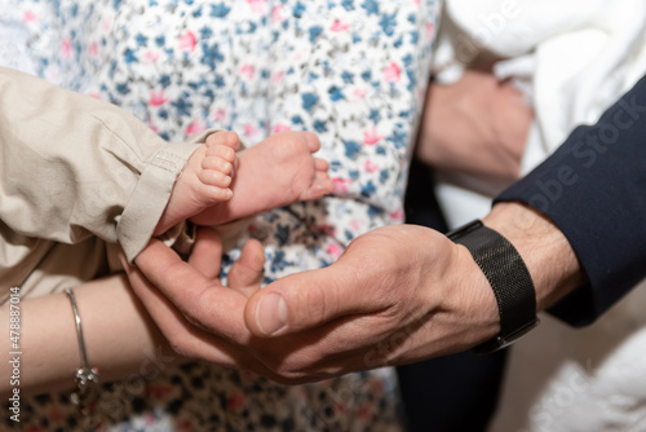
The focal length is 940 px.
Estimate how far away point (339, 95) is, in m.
0.517
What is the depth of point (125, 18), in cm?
49.8
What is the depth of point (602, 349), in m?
0.566
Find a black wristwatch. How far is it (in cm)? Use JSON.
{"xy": [501, 282], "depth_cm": 46.6}
